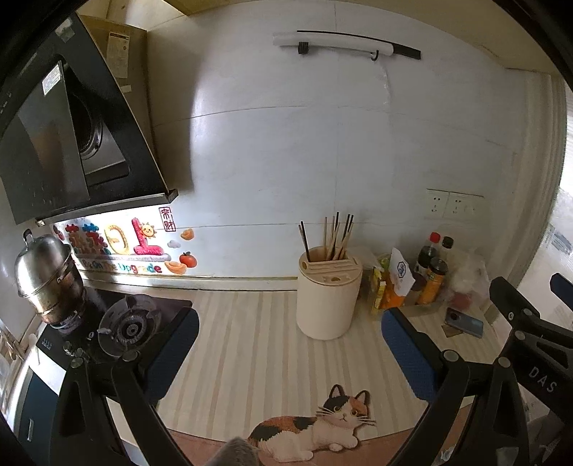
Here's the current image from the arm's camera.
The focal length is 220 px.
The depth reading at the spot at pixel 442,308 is 0.53 meters.
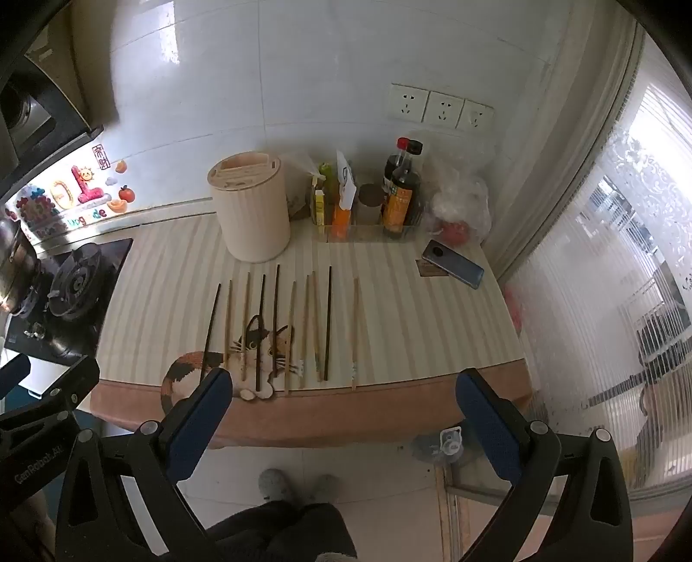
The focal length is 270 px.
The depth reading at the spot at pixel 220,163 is 0.41 meters.
